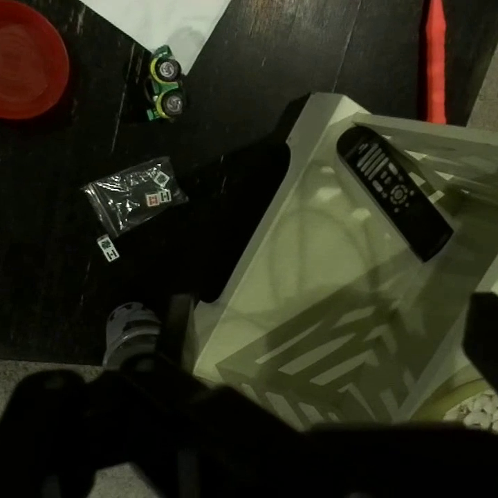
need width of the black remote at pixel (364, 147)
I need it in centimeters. 5.7
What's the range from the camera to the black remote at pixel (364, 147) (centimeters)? 65.1
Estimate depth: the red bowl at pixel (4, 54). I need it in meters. 0.580
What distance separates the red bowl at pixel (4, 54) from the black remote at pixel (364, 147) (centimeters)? 44.4
